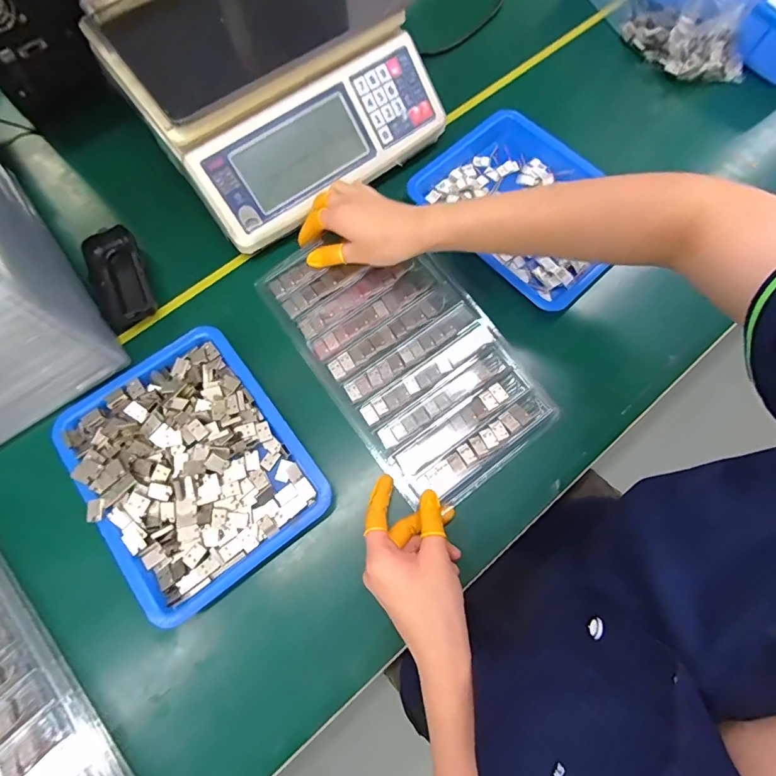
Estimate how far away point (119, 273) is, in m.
0.437
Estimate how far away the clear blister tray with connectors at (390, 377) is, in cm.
43.2
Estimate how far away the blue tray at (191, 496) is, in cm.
39.1
